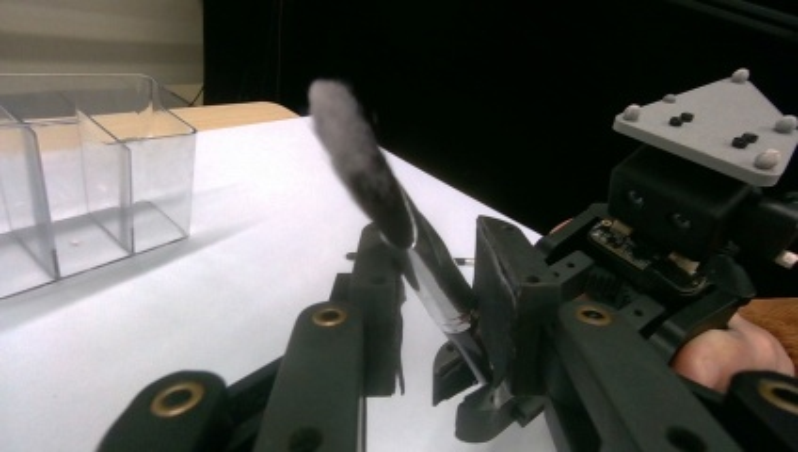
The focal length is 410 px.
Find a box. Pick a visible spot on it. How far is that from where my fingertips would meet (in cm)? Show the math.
Where the fingertips would meet: at (434, 253), depth ≈ 11.4 cm
Box: at (98, 145), depth ≈ 21.3 cm
Forward = object depth - fingertip depth = 21.3 - 11.4 = 9.9 cm
Right of the fingertips ≈ -16.8 cm
Down from the fingertips ≈ -5.0 cm
Straight-line distance = √(forward² + right² + down²) = √(9.9² + (-16.8)² + (-5.0)²) = 20.1 cm
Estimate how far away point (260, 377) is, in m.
0.07
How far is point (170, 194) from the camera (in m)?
0.27
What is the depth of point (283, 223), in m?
0.35
